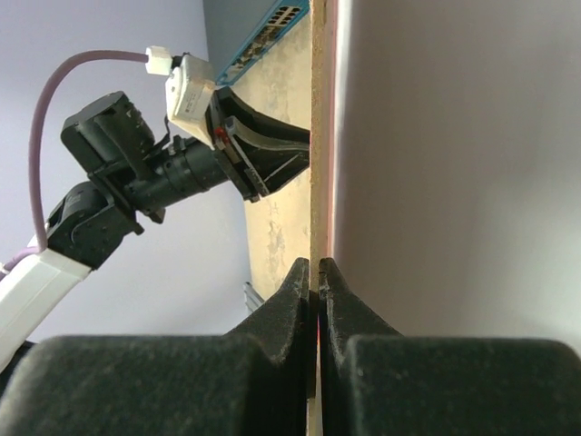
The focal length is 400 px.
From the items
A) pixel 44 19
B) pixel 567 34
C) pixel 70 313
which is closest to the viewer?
pixel 567 34

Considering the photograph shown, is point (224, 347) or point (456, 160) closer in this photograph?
point (224, 347)

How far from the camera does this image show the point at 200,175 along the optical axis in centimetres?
40.1

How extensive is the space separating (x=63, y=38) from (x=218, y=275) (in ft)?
1.78

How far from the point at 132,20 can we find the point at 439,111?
28.64 inches

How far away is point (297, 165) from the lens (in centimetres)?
42.4

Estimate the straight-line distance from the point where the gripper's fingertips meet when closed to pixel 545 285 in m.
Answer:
0.14

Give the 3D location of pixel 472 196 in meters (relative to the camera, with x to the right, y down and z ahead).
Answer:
(0.119, -0.014, 0.249)

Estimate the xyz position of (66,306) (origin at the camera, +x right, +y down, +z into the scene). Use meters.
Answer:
(-0.440, 0.175, 0.803)

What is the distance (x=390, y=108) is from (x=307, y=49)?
0.19 m

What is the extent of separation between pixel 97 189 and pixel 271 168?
0.569ft

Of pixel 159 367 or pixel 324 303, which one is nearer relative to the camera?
pixel 159 367

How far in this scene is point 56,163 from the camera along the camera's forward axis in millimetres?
768

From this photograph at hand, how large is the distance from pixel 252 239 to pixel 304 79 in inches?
16.23

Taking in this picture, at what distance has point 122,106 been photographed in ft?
1.20

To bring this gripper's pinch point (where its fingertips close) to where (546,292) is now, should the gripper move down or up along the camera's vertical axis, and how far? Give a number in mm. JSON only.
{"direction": "down", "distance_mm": 24}

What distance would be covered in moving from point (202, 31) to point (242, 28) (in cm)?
32.7

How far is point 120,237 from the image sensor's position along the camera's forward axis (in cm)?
41.0

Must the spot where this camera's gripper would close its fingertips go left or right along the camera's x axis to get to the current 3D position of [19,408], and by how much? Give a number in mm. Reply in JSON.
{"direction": "left", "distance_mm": 30}

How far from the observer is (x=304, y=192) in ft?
1.72

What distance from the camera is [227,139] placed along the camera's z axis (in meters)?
0.37

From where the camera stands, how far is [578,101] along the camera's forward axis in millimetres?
179

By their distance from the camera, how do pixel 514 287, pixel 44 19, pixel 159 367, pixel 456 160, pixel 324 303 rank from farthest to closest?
pixel 44 19
pixel 456 160
pixel 514 287
pixel 324 303
pixel 159 367

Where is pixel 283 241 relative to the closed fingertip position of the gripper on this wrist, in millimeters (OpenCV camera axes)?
(-19, 19, 481)

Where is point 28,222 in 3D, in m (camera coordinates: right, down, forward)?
(-0.486, 0.008, 0.764)

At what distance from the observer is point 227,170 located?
0.39m

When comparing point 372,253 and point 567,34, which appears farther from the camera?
point 372,253
